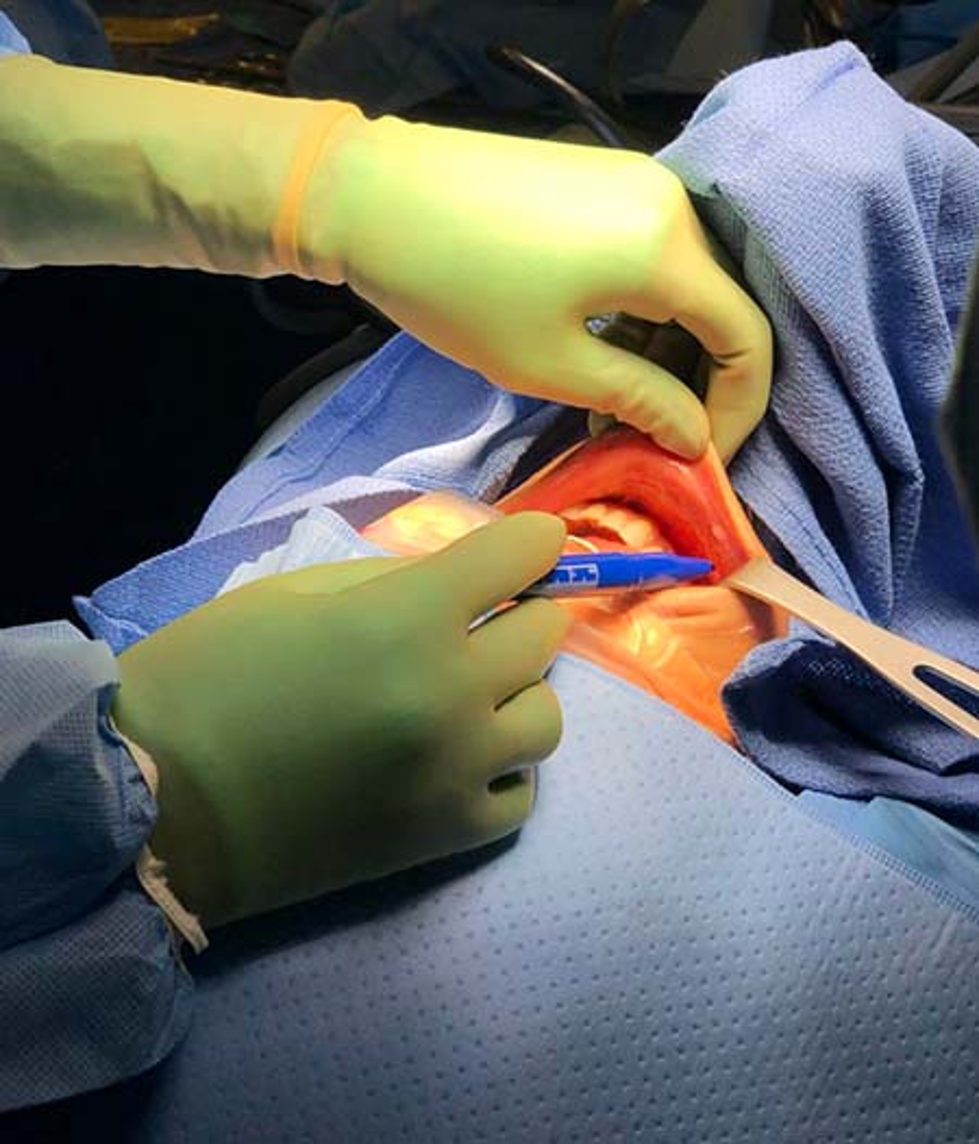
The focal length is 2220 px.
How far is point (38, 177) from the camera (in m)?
0.696
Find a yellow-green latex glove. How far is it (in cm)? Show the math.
Position in the image: (538, 268)
Endpoints: (320, 168), (769, 377)
Apparent size = sqrt((769 - 320)^2 + (377 - 168)^2) = 495 px
Actual size: about 15.1 cm
Depth = focal length * actual size / apparent size = 2220 * 15.1 / 495 = 67.7 cm
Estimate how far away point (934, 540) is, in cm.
72.8
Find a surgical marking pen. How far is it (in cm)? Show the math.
Position in the image: (616, 573)
Endpoints: (521, 592), (712, 564)
Apparent size = sqrt((712 - 521)^2 + (592 - 564)^2) = 193 px
Actual size: about 5.8 cm
Depth = focal length * actual size / apparent size = 2220 * 5.8 / 193 = 66.7 cm
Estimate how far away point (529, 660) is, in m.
0.626
